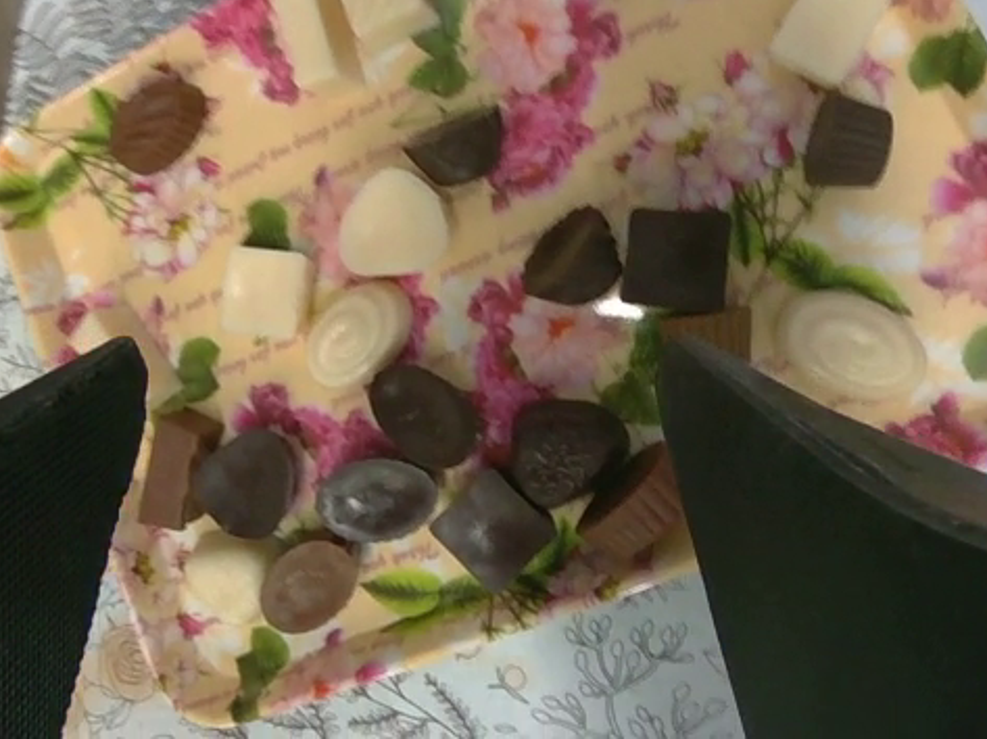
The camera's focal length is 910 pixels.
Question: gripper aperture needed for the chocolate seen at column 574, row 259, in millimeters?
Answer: 27 mm.

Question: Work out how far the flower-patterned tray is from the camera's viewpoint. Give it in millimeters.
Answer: 263 mm.

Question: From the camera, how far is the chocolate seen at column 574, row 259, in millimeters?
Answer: 250 mm.

